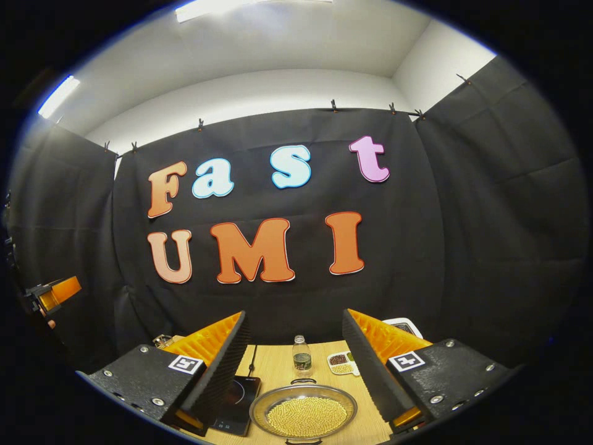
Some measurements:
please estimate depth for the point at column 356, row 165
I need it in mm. 915 millimeters
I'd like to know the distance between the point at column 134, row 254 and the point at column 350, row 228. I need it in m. 1.125 meters
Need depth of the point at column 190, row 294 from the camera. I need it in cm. 79.9 centimeters
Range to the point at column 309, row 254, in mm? 845 millimeters
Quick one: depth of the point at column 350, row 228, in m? 0.864 meters
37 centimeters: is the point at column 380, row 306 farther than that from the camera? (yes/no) yes
